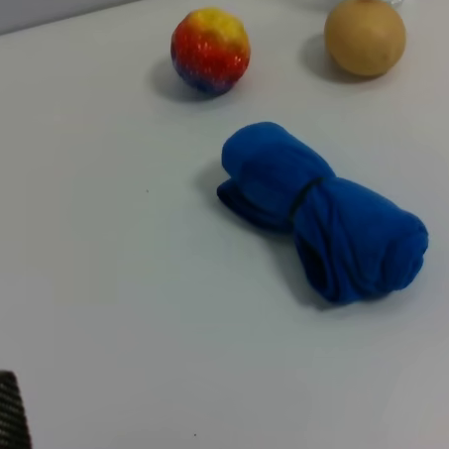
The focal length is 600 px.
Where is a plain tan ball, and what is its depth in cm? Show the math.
Pixel: (364, 34)
Opposite edges: (325, 37), (405, 37)
Size in pixels = 405 - 325 = 80 px
True size: about 7.0 cm
Distance from the camera = focal length * true size / size in pixels = 600 * 7.0 / 80 = 52.5 cm
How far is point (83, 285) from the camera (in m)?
0.452
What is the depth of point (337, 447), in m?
0.361
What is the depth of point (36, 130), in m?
0.561
